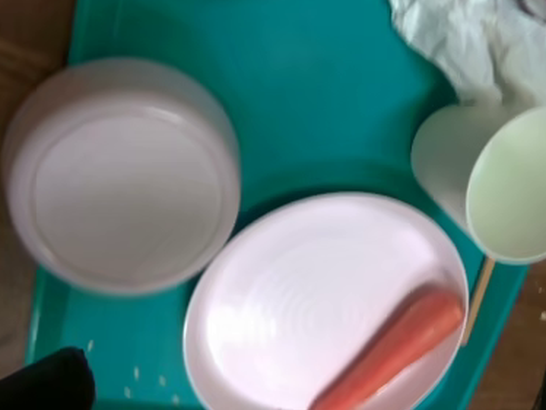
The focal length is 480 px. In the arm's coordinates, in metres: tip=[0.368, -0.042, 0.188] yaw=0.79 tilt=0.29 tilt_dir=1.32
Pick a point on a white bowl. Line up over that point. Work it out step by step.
White bowl: at (120, 152)
Going straight down, the gripper lands at: (242, 186)
Error right in the image ≈ -0.052 m
Error up in the image ≈ 0.021 m
Image right, in the arm's axes = (cos(yaw), sin(yaw)) = (cos(0.79), sin(0.79)) = (0.704, 0.710)
Image up, in the arm's axes = (-sin(yaw), cos(yaw)) = (-0.710, 0.704)
Move = error right × image right + error up × image up = -0.052 × (0.704, 0.710) + 0.021 × (-0.710, 0.704) = (-0.052, -0.022) m
New position = tip + move = (0.368, -0.042) + (-0.052, -0.022) = (0.316, -0.064) m
Distance to move = √((-0.052)² + (-0.022)²) = 0.056 m
Lined up before moving (within 0.02 m)? 0.056 ≥ 0.02, so no
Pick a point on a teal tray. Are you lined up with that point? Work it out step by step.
Teal tray: at (324, 88)
Going straight down, the gripper lands at: (242, 186)
Error right in the image ≈ 0.052 m
Error up in the image ≈ 0.041 m
Image right, in the arm's axes = (cos(yaw), sin(yaw)) = (cos(0.79), sin(0.79)) = (0.704, 0.710)
Image up, in the arm's axes = (-sin(yaw), cos(yaw)) = (-0.710, 0.704)
Move = error right × image right + error up × image up = 0.052 × (0.704, 0.710) + 0.041 × (-0.710, 0.704) = (0.007, 0.066) m
New position = tip + move = (0.368, -0.042) + (0.007, 0.066) = (0.375, 0.024) m
Distance to move = √(0.007² + 0.066²) = 0.066 m
Lined up (within 0.02 m)? 0.066 ≥ 0.02, so no
